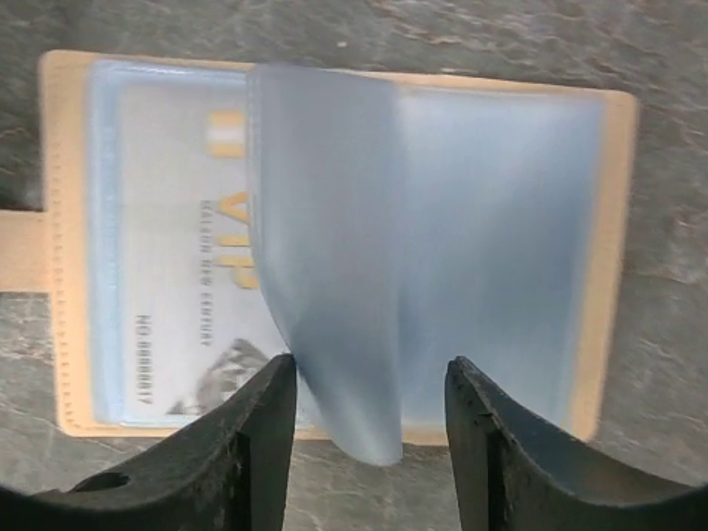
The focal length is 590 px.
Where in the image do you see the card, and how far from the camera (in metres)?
(180,255), 0.161 metres

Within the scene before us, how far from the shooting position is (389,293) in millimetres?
163

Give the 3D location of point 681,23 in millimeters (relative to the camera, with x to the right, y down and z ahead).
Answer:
(92, -68, 164)

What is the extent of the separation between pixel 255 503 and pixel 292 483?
0.08 meters

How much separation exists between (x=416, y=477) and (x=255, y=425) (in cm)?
9.4

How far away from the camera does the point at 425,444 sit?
0.578ft

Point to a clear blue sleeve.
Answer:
(334, 269)

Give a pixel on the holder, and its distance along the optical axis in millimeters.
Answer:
(615,240), 171 millimeters

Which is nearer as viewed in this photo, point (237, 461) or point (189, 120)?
point (237, 461)

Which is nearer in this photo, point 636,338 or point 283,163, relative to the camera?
point 283,163

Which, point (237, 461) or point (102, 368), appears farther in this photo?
point (102, 368)

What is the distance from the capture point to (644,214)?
0.17 metres

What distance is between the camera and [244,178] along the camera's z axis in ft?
0.52

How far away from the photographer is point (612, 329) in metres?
0.17

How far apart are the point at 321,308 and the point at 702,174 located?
0.391 ft

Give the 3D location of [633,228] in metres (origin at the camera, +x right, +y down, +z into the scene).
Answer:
(0.083, -0.011, 0.171)

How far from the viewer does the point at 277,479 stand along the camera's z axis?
12.1 cm

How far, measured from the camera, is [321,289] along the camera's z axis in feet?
0.52

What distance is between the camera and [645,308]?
0.17 m

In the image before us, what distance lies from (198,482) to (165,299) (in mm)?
97
